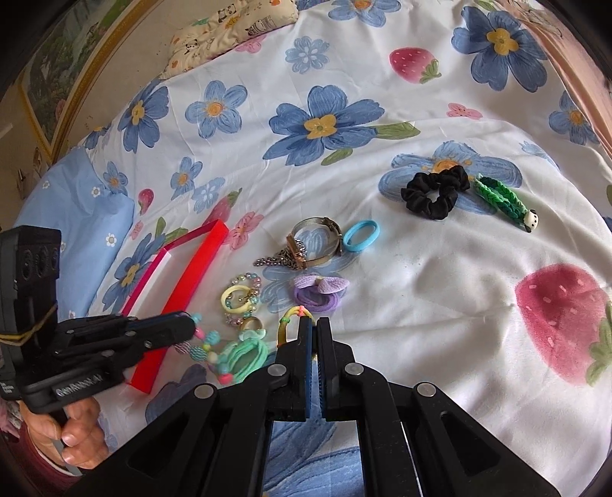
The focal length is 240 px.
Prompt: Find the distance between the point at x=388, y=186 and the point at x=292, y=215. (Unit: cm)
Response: 12.9 centimetres.

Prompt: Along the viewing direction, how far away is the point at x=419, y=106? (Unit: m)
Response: 0.371 metres.

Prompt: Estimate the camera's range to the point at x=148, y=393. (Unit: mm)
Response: 199 millimetres.

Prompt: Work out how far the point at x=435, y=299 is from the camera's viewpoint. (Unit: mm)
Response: 159 millimetres.

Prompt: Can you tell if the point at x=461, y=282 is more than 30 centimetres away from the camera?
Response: No.

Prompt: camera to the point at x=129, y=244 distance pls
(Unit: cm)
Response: 62.6 centimetres.

